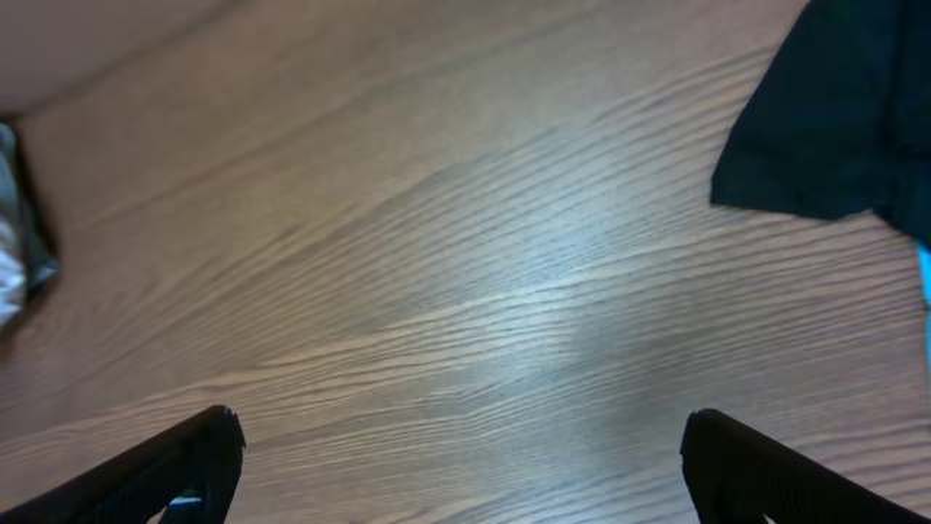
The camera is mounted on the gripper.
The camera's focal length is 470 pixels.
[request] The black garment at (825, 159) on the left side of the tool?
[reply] nope
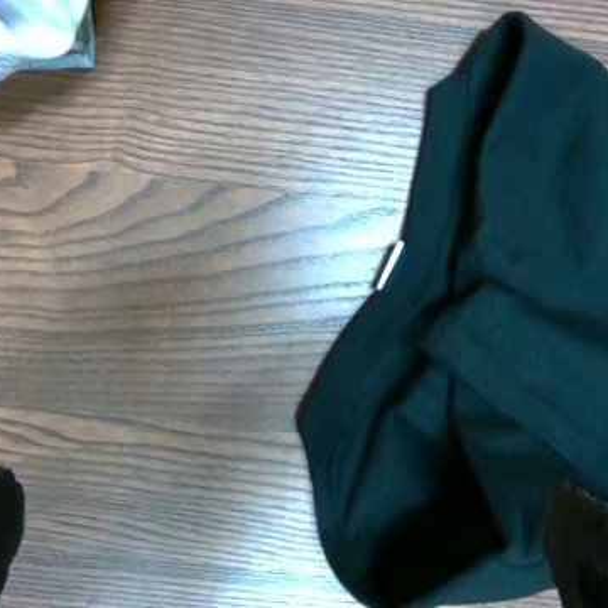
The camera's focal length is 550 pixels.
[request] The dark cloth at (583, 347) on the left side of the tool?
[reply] nope
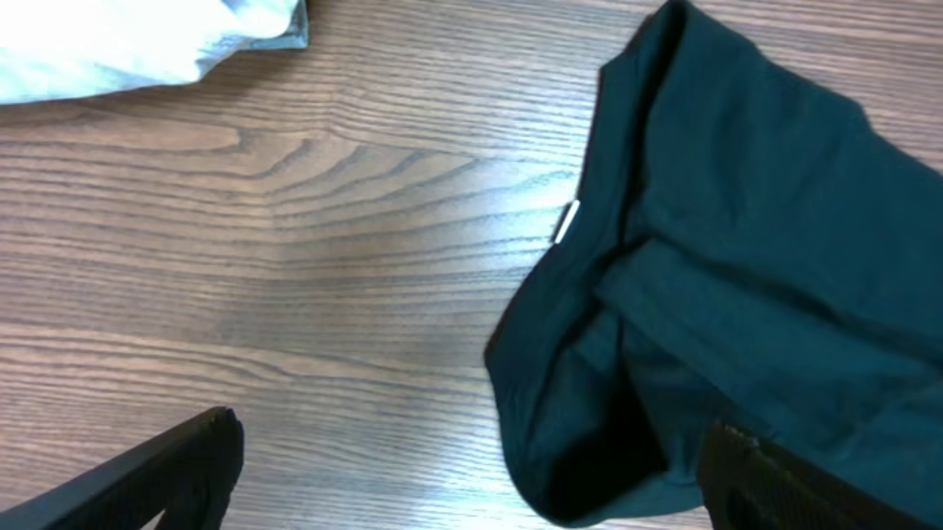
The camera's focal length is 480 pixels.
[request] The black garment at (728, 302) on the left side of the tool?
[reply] nope
